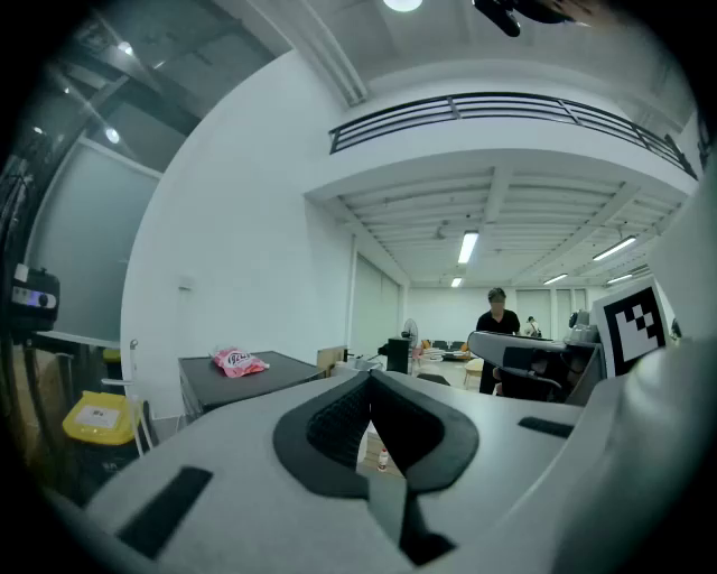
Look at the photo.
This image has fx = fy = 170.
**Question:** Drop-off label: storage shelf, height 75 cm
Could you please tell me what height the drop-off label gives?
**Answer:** 75 cm

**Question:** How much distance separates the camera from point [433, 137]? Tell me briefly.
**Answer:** Roughly 3.5 ft from the viewpoint.

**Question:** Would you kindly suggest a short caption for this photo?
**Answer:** Gripper's view of a bright white workspace

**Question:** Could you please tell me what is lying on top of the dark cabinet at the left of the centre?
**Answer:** It is a pink bag with white lettering on it.

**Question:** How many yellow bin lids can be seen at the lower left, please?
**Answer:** There is one yellow bin lid.

